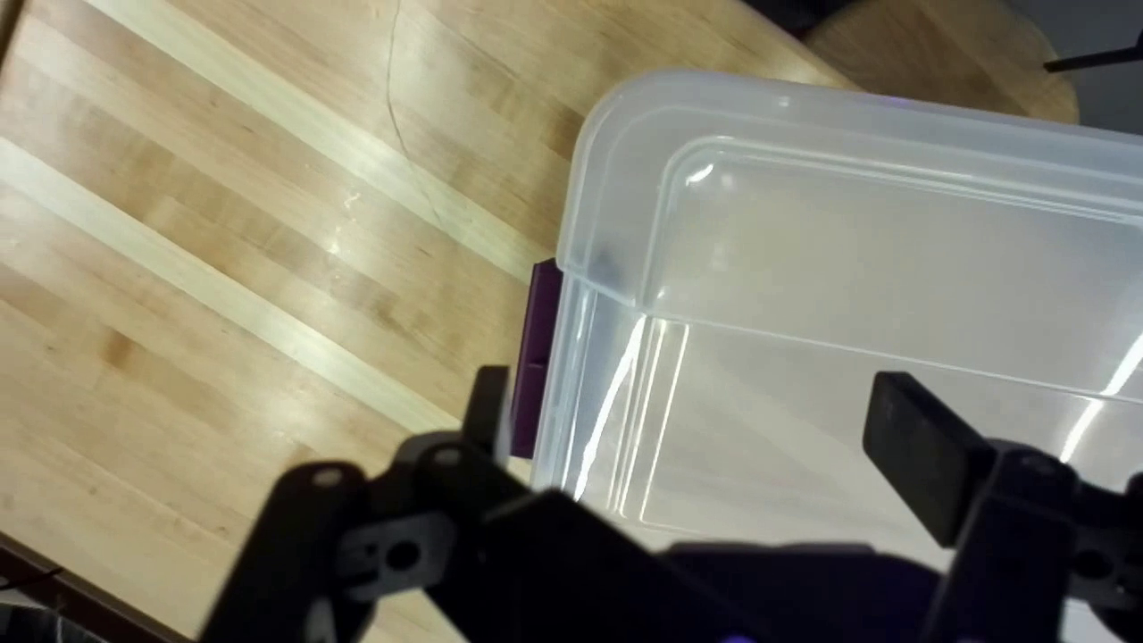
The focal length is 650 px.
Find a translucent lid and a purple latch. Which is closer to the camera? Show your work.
Translucent lid: at (823, 237), depth: about 24.3 cm
Purple latch: at (529, 376), depth: about 29.9 cm
Compare the depths: 24.3 < 29.9
Closer: translucent lid
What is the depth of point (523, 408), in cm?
29.9
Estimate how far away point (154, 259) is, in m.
0.430
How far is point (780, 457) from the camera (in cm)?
43.6
